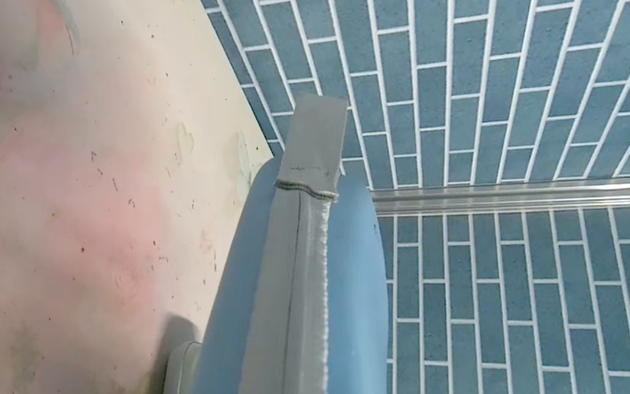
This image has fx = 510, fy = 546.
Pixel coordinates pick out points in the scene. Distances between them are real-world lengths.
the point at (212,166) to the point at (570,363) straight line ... 57 cm
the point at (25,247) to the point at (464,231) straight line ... 70 cm
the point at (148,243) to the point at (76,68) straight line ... 14 cm
